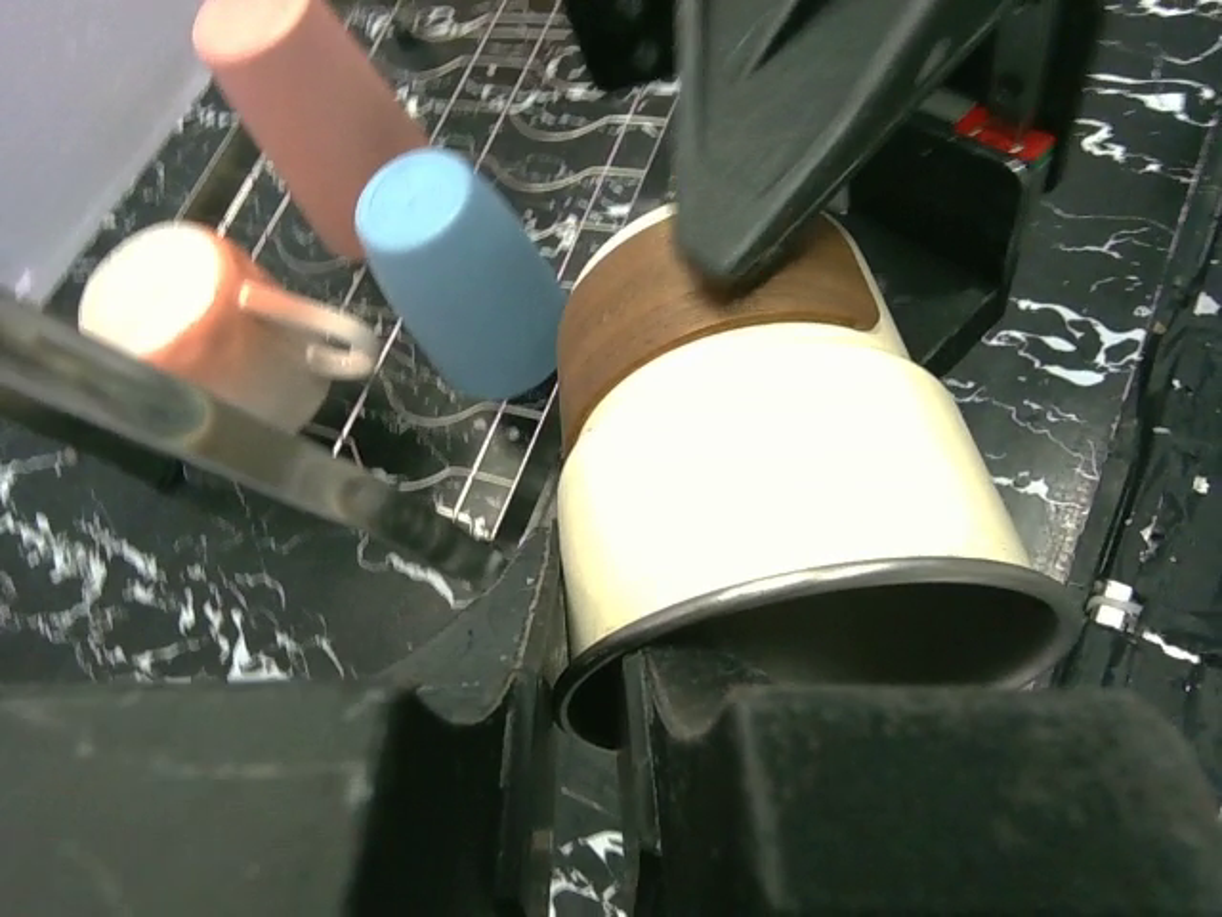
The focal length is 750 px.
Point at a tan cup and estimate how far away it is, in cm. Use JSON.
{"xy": [298, 81], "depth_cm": 34.7}
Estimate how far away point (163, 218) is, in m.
0.573
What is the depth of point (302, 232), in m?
0.528
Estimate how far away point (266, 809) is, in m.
0.031
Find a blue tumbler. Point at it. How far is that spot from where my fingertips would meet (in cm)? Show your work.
Where the fingertips would meet: at (587, 559), depth ≈ 14.9 cm
Blue tumbler: at (472, 291), depth ≈ 31.4 cm
Forward = object depth − fingertip depth = 31.4 − 14.9 = 16.5 cm
Right of the fingertips ≈ -5.0 cm
Down from the fingertips ≈ -9.1 cm
Straight-line distance = √(forward² + right² + down²) = √(16.5² + (-5.0)² + (-9.1)²) = 19.5 cm
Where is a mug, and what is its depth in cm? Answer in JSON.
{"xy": [180, 300], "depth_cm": 33.1}
